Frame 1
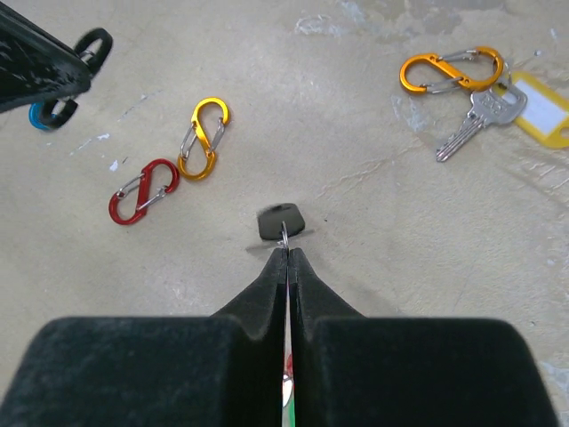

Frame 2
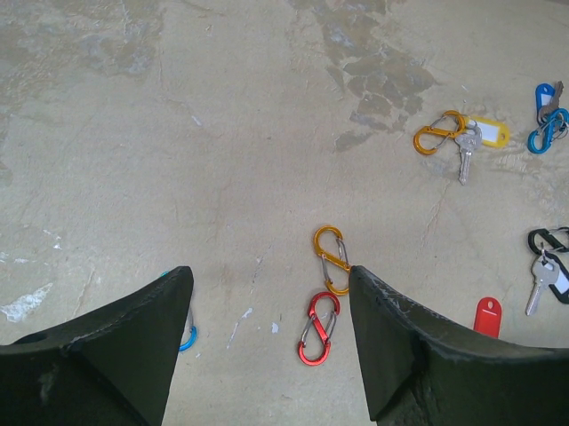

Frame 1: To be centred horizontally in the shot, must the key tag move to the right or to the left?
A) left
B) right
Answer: A
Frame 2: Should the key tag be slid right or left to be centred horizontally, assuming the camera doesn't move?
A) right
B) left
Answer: B
